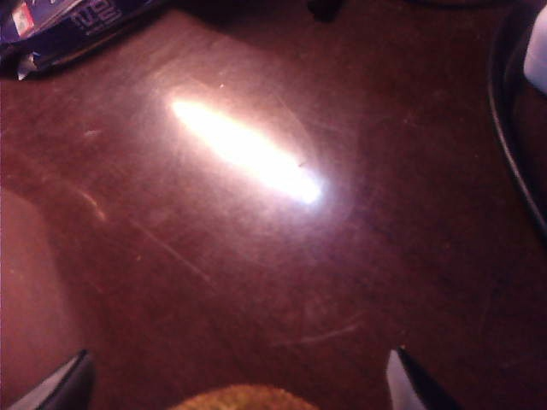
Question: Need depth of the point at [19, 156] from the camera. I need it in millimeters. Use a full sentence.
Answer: Along the camera's viewing axis, the point at [19, 156] is 208 mm out.

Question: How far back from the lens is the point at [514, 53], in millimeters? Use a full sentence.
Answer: In this image, the depth of the point at [514, 53] is roughly 137 mm.

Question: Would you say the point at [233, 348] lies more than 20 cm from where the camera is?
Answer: Nope.

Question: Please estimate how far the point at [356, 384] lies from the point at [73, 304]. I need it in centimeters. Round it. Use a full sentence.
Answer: The actual distance between the point at [356, 384] and the point at [73, 304] is close to 11 cm.

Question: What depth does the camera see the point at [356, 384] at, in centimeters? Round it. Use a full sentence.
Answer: From the viewpoint of this photo, the point at [356, 384] is 11 cm away.

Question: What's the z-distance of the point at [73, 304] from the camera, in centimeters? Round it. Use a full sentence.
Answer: The point at [73, 304] is at a depth of 15 cm.

